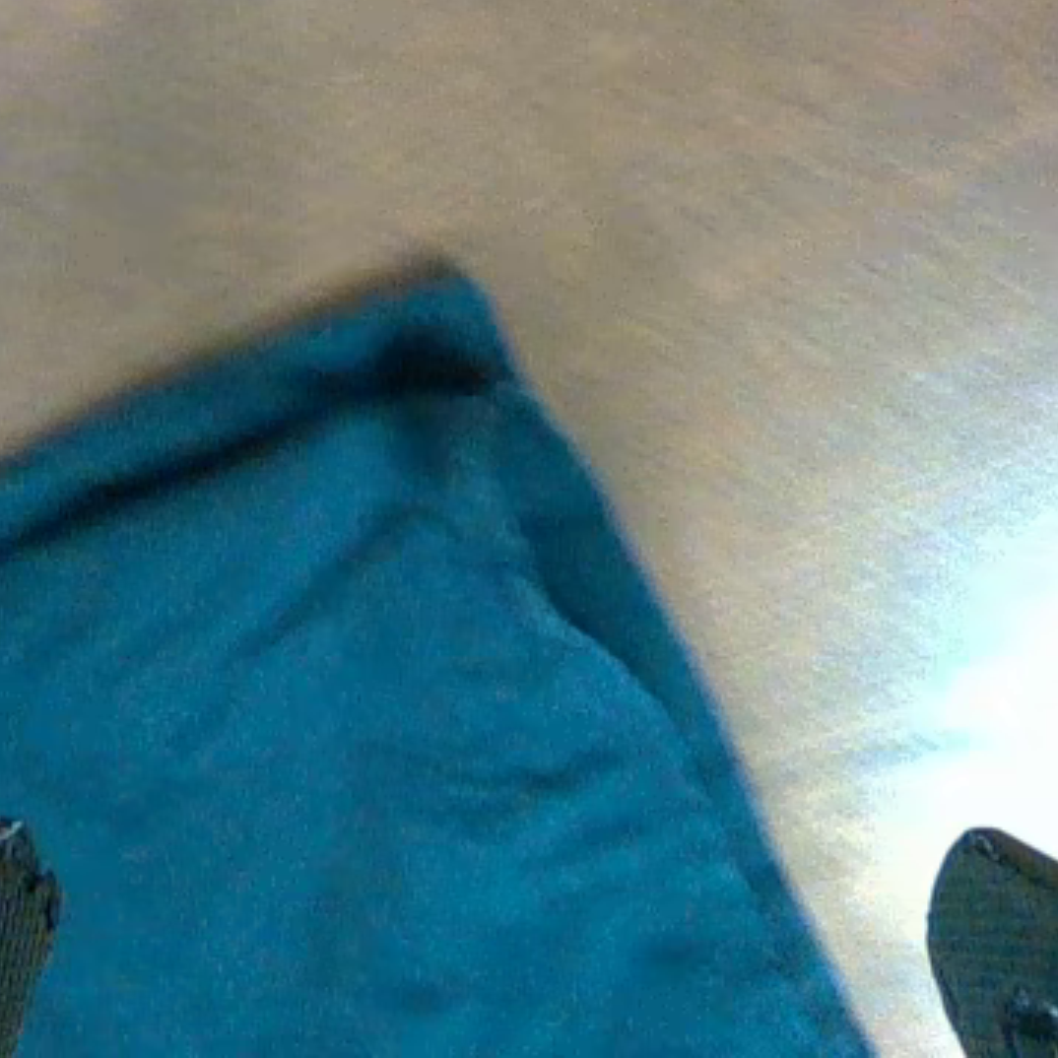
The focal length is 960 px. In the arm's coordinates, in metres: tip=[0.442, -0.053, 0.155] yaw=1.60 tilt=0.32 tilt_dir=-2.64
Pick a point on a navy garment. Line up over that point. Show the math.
Navy garment: at (264, 642)
Spot straight below the gripper: (581, 571)
Error right in the image: about -0.086 m
Error up in the image: about -0.022 m
Image right, in the arm's axes = (cos(yaw), sin(yaw)) = (cos(1.60), sin(1.60)) = (-0.029, 1.000)
Image up, in the arm's axes = (-sin(yaw), cos(yaw)) = (-1.000, -0.029)
Move = error right * image right + error up * image up = -0.086 * (-0.029, 1.000) + (-0.022) * (-1.000, -0.029) = (0.024, -0.085) m
Target = tip + move = (0.442, -0.053) + (0.024, -0.085) = (0.466, -0.138) m
Length of the move = sqrt(0.024^2 + (-0.085)^2) = 0.088 m
Lined up before moving (within 0.02 m)? 0.088 >= 0.02, so no
